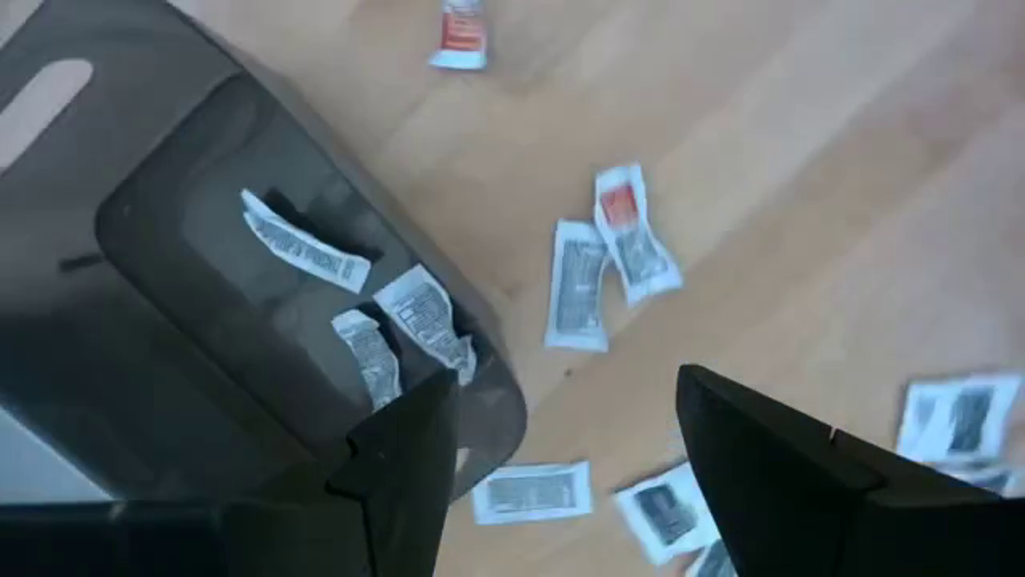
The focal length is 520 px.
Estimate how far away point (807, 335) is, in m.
0.256
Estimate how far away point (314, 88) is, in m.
0.225
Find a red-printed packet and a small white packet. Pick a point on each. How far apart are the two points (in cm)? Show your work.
Red-printed packet: pixel (460, 55), depth ≈ 21.9 cm
Small white packet: pixel (649, 271), depth ≈ 24.4 cm
Gap in the image plane ≈ 12.5 cm
Depth gap = 24.4 - 21.9 = 2.5 cm
Distance = √(gap in the image plane² + depth gap²) = √(12.5² + 2.5²) = 12.7 cm
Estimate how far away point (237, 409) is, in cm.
25.0
